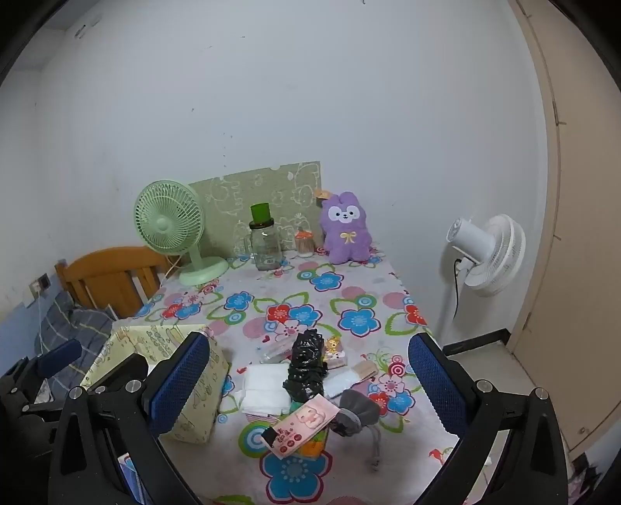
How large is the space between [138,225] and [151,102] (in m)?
0.48

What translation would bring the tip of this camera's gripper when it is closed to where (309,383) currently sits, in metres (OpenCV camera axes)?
(0.000, 0.116, 0.157)

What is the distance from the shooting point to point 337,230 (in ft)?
2.19

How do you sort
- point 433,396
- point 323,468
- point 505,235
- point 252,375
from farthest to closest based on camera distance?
point 505,235
point 252,375
point 323,468
point 433,396

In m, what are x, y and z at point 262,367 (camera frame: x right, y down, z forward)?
(-0.071, 0.154, 0.338)

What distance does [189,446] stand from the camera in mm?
229

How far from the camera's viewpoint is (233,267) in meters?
0.74

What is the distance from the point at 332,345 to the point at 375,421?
148 millimetres

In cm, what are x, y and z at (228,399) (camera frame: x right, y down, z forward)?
(-12.2, 20.2, 30.9)

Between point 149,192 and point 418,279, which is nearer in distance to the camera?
point 149,192

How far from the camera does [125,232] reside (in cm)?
77.6

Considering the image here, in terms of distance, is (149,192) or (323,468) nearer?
(323,468)

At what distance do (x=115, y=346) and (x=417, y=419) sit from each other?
1.585ft

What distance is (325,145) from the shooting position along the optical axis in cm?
67.5

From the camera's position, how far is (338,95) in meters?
0.60

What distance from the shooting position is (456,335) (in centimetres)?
102.5

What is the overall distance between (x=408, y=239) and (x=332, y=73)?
625mm

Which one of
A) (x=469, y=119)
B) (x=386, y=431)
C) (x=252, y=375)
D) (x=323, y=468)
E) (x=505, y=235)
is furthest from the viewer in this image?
(x=469, y=119)

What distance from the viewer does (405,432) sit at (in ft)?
0.75

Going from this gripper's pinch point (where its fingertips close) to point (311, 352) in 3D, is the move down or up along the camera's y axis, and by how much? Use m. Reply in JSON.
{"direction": "down", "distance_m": 0.082}

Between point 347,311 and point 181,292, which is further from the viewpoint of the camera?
point 181,292

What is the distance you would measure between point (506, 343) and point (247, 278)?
147.4 cm

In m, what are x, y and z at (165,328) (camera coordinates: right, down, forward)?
(-0.232, 0.100, 0.329)

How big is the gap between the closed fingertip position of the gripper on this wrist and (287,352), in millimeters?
271

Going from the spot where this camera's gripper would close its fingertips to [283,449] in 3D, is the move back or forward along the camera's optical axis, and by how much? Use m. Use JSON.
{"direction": "forward", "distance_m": 0.075}

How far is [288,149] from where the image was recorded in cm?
68.2

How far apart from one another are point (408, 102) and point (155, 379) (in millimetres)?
874
